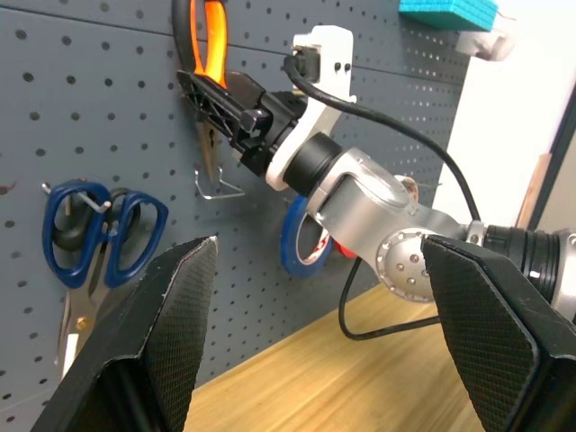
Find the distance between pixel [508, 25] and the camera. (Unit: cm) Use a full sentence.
The range from the camera to pixel [508, 25] is 56.3 centimeters.
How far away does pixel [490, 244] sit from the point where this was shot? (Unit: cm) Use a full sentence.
Relative to the camera, pixel [490, 244] sits at a depth of 22.0 centimeters.
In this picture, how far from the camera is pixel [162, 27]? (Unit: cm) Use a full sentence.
Along the camera's viewing axis, pixel [162, 27] is 27.4 centimeters out.
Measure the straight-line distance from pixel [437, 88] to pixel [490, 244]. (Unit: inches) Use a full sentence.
Between pixel [437, 88] and pixel [490, 244], the distance is 18.8 inches.
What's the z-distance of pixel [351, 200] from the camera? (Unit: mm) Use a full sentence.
The range from the camera to pixel [351, 200] is 240 millimeters.
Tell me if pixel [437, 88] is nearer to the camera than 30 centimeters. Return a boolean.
false
